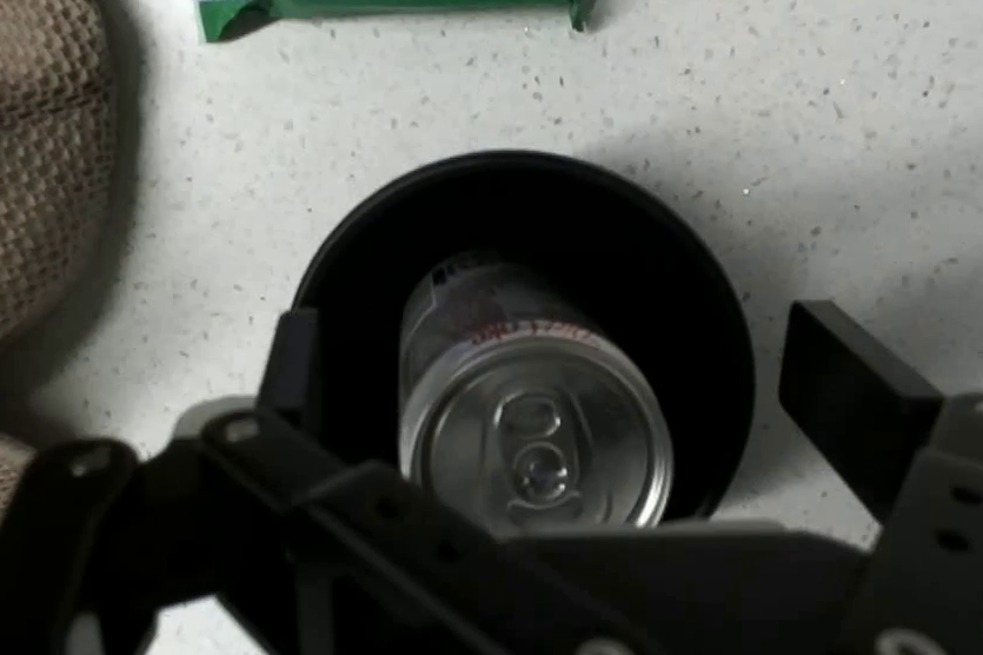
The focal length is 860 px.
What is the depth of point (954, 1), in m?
0.247
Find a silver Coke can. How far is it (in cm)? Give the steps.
Position in the image: (532, 424)
Edges: (400, 394), (652, 394)
Span in the image = 652 - 400 = 252 px
Actual span ≈ 5.0 cm
Depth = focal length × actual span / span in the image = 860 × 5.0 / 252 = 17.1 cm
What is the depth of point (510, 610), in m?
0.076
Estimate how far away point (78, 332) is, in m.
0.305
